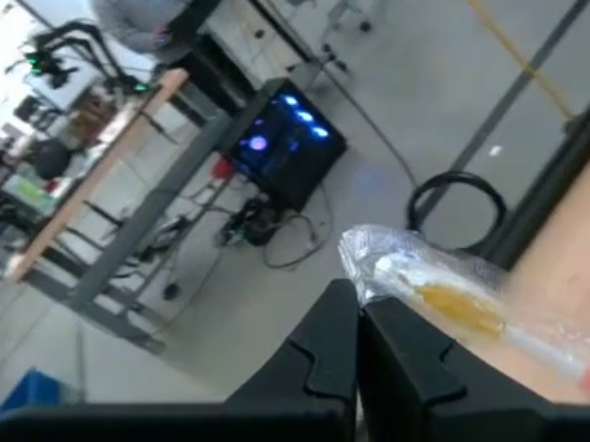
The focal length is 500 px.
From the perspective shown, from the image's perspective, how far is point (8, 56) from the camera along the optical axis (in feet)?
9.267

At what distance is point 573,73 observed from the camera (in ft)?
5.644

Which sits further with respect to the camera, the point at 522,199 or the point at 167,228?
the point at 167,228

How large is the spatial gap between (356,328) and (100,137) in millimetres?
2765

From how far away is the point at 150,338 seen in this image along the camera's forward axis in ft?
8.783

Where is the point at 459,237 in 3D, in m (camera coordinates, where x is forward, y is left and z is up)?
(1.616, -0.537, -0.055)

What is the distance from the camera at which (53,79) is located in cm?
264.1

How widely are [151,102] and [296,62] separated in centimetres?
125.6

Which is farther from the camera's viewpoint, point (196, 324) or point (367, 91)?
point (367, 91)

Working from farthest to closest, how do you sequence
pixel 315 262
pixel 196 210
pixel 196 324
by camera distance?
pixel 196 210
pixel 196 324
pixel 315 262

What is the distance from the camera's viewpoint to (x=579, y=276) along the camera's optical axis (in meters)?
0.344

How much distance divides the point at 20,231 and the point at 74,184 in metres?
0.425

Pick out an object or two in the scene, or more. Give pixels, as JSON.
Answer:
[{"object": "orange-handled toothbrush", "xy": [486, 313]}]

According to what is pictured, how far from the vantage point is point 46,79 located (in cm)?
262.4

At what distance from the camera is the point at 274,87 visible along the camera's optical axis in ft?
7.728

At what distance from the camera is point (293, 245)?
7.699 ft

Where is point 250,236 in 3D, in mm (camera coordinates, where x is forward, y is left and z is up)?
(2605, 231, -79)

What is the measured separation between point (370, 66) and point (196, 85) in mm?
1044
